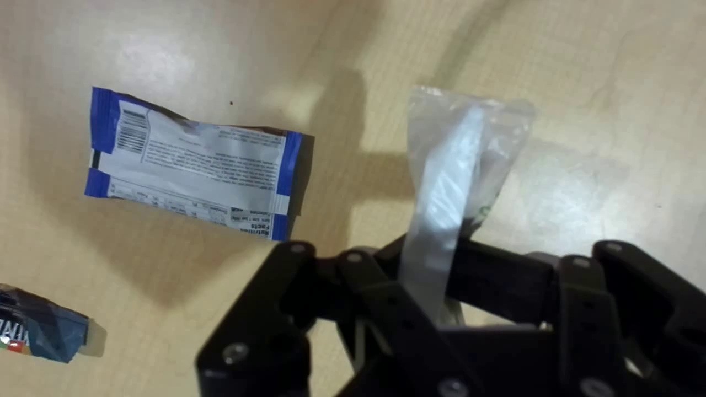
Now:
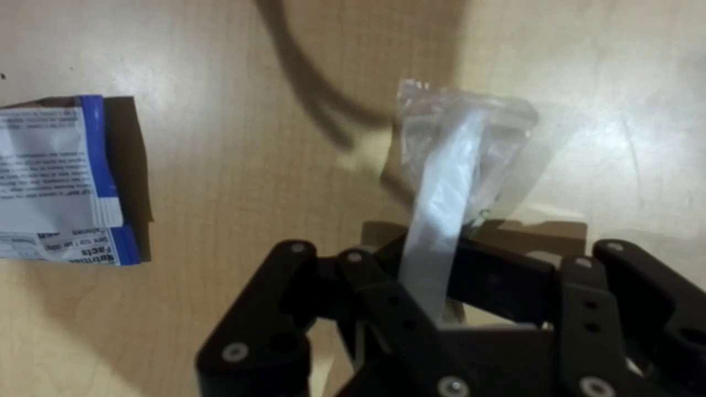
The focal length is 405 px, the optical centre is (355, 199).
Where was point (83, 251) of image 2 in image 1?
[252, 225]
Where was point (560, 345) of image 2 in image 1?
on the gripper
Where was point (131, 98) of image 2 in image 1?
[313, 137]
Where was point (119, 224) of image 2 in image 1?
[284, 213]
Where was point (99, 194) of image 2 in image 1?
[278, 192]
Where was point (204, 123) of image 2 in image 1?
[355, 163]
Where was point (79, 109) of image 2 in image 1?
[284, 138]
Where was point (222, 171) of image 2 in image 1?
[357, 194]
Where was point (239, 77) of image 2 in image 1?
[385, 142]
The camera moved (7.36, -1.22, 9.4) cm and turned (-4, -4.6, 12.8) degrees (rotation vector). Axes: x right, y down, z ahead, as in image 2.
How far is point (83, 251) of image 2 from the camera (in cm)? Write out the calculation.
Match in image 1: (252, 225)
Lens distortion: small
Corrected for the turn = (252, 225) rotated by (4, 4.6, -12.8) degrees = (291, 215)
Shift in x = 291 − 83 = 208 px
Pixels from centre = 291 − 355 = -64 px
Depth = (focal length × move right − pixels from centre × move ahead) ÷ shift = (405 × 7.36 − (-64) × 9.4) ÷ 208 = (2980.8 − (-601.6)) ÷ 208 = 3582.4 ÷ 208 = 17.2 cm
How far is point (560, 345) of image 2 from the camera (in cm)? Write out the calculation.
Match in image 1: it moves with the camera, so can't triangulate
Depth ≈ 7.9 cm
